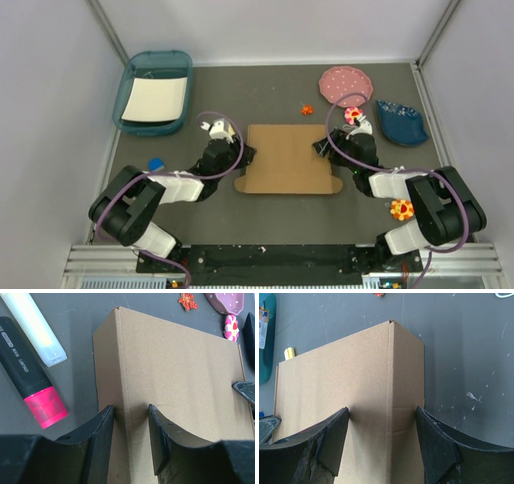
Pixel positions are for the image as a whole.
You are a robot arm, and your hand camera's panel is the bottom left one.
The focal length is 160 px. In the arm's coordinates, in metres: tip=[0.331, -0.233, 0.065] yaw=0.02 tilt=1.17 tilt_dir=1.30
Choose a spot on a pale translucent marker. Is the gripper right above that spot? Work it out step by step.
Pale translucent marker: at (34, 324)
Going straight down, the gripper lands at: (130, 408)
Offset right in the image ≈ -0.086 m
Offset up in the image ≈ 0.078 m
Image right, in the arm's axes = (cos(yaw), sin(yaw)) = (cos(0.02), sin(0.02)) = (1.000, 0.020)
Image up, in the arm's axes = (-sin(yaw), cos(yaw)) = (-0.020, 1.000)
Move = offset right × image right + offset up × image up = -0.086 × (1.000, 0.020) + 0.078 × (-0.020, 1.000) = (-0.088, 0.076) m
Goal = tip + move = (0.331, -0.233) + (-0.088, 0.076) = (0.243, -0.157) m
Distance to move = √((-0.088)² + 0.076²) = 0.116 m
Lined up (within 0.02 m)? 0.116 ≥ 0.02, so no
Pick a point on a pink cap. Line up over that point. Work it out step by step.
Pink cap: at (46, 407)
Going straight down, the gripper lands at: (130, 408)
Offset right in the image ≈ -0.068 m
Offset up in the image ≈ 0.000 m
Image right, in the arm's axes = (cos(yaw), sin(yaw)) = (cos(0.02), sin(0.02)) = (1.000, 0.020)
Image up, in the arm's axes = (-sin(yaw), cos(yaw)) = (-0.020, 1.000)
Move = offset right × image right + offset up × image up = -0.068 × (1.000, 0.020) + 0.000 × (-0.020, 1.000) = (-0.068, -0.001) m
Goal = tip + move = (0.331, -0.233) + (-0.068, -0.001) = (0.263, -0.234) m
Distance to move = √((-0.068)² + (-0.001)²) = 0.068 m
Lined up before moving (within 0.02 m)? 0.068 ≥ 0.02, so no
